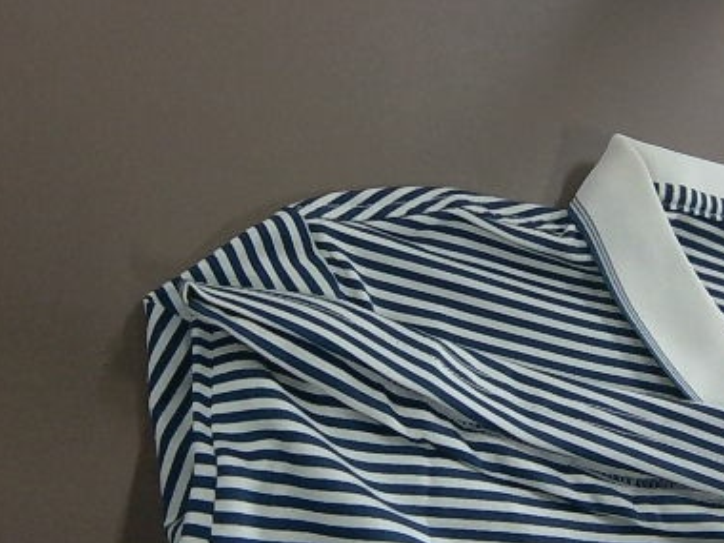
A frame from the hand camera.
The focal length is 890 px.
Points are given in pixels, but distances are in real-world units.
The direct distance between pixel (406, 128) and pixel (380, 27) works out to 4.6 cm.
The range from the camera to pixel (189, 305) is 27.7 cm.
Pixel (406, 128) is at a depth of 34.3 cm.
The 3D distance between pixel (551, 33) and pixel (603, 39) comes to 2.8 cm.
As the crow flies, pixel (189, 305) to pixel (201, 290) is 0.6 cm.
